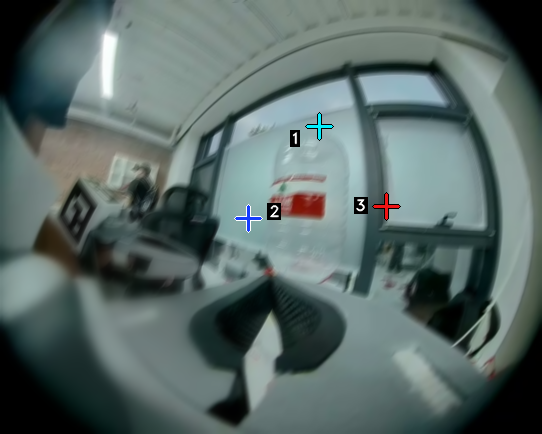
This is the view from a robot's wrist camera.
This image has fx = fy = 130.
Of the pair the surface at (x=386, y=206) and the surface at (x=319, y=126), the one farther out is the surface at (x=319, y=126).
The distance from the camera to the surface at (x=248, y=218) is 118.7cm.
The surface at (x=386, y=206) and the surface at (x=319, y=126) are 74.8cm apart.
